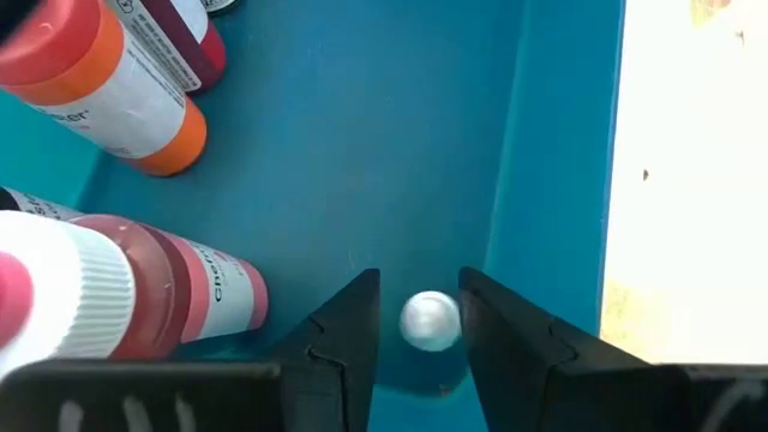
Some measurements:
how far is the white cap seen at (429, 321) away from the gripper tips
0.9 centimetres
